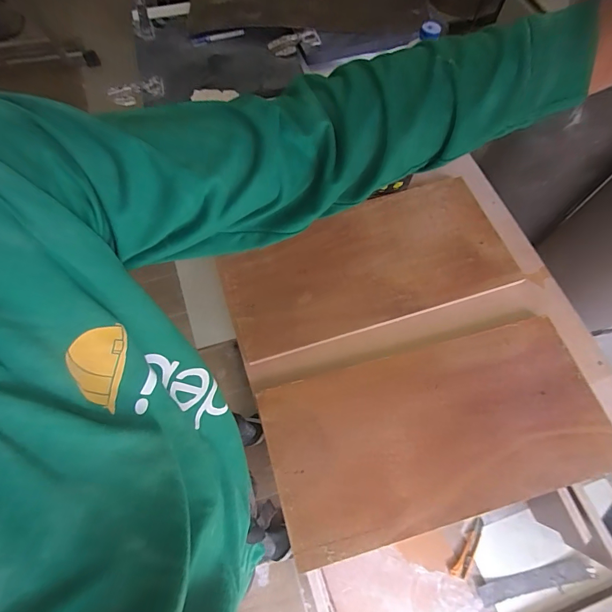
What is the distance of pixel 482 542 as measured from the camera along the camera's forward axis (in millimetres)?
976

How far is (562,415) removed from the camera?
0.61 meters

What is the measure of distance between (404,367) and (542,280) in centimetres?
32.6

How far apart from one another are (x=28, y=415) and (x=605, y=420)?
736mm

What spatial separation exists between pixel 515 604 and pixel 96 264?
3.892 feet

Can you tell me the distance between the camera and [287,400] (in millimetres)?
614

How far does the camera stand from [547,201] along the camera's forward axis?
1.10 meters

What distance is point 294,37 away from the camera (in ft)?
2.72

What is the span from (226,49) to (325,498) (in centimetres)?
89.3

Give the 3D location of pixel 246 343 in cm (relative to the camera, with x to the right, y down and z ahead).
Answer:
(-10.0, 6.3, 64.4)

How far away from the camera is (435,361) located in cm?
63.9

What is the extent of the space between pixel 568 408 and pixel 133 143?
2.264 feet

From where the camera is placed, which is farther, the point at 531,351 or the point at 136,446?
the point at 531,351

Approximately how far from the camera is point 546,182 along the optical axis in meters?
1.07

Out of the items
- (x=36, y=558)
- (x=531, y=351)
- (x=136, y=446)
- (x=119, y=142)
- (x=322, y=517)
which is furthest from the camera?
(x=531, y=351)

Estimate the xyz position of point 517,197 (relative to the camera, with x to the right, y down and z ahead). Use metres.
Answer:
(0.612, -0.313, 1.138)

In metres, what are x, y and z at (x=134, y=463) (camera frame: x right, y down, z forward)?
(-0.123, 0.112, 0.270)

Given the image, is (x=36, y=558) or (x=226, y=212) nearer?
(x=36, y=558)

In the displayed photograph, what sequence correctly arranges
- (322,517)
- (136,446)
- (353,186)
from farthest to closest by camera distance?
(322,517) → (353,186) → (136,446)

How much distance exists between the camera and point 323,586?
915mm

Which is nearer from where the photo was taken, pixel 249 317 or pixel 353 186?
pixel 353 186

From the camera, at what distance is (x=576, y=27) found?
24.2 cm

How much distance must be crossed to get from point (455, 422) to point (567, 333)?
10.67 inches
